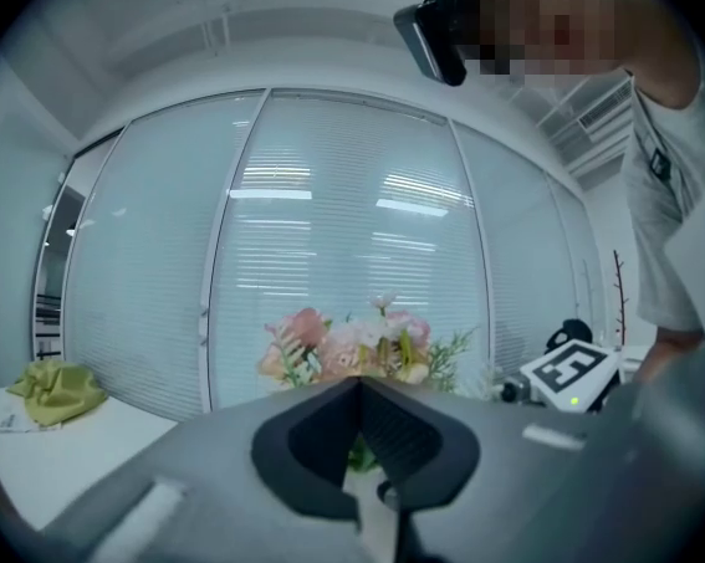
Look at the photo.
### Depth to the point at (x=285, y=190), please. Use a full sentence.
The estimated depth of the point at (x=285, y=190) from the camera is 68.3 centimetres.

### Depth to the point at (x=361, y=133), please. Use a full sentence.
The estimated depth of the point at (x=361, y=133) from the camera is 80.7 centimetres.

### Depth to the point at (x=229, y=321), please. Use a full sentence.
The estimated depth of the point at (x=229, y=321) from the camera is 56.4 centimetres.

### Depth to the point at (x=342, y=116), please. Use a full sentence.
The estimated depth of the point at (x=342, y=116) from the camera is 81.4 centimetres.

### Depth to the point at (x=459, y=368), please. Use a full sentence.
The estimated depth of the point at (x=459, y=368) from the camera is 68.3 centimetres.

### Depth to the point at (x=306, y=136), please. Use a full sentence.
The estimated depth of the point at (x=306, y=136) from the camera is 75.2 centimetres.

